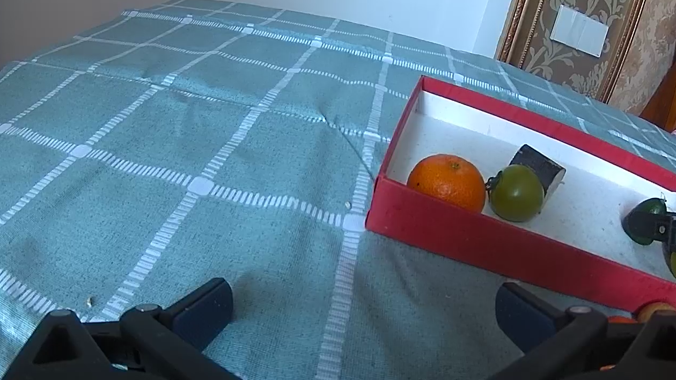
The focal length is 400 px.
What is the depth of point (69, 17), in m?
0.656
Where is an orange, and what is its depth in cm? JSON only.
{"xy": [445, 176], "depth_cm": 20.2}
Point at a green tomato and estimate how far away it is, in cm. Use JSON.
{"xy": [516, 193], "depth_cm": 22.5}
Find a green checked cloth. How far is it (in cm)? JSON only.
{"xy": [189, 142], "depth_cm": 23.6}
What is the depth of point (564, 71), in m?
0.861
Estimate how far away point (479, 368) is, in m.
0.148
